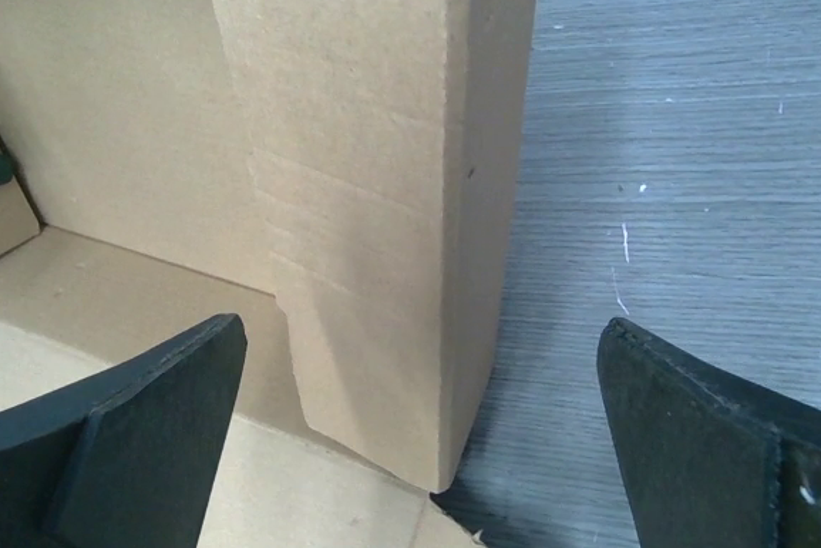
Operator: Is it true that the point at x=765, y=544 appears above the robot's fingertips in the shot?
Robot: No
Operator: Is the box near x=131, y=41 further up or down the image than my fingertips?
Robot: Up
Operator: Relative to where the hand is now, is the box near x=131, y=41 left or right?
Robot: Left
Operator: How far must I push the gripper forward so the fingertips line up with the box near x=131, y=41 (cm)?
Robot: 11.9 cm
